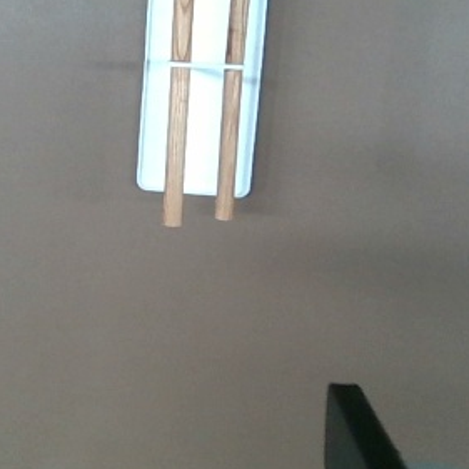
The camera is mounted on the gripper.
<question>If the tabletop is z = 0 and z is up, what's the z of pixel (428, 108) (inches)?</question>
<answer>Approx. 0.0 inches</answer>
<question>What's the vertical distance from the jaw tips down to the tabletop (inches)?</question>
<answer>Approx. 17.8 inches</answer>
